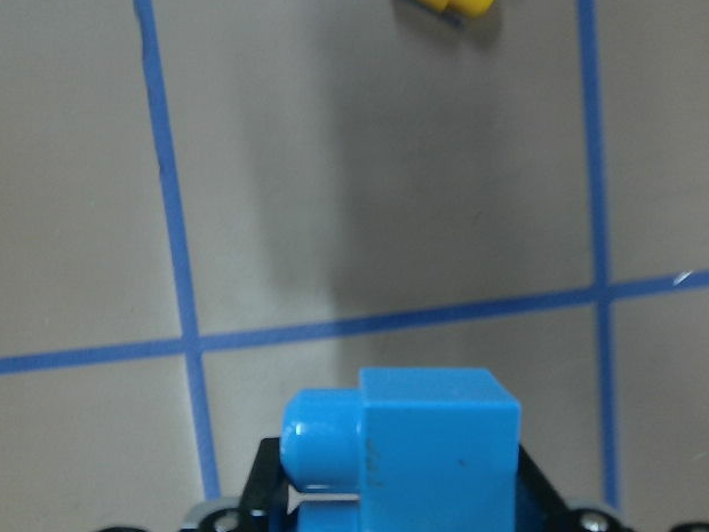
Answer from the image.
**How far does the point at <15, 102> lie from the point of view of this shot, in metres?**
~0.293 meters

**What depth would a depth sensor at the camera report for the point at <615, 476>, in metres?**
~0.317 meters

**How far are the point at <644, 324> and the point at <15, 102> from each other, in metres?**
~0.378 meters

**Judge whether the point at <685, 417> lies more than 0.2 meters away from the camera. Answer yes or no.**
Yes

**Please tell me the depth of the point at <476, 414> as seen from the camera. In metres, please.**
~0.121 meters

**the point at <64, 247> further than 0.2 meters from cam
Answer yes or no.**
Yes

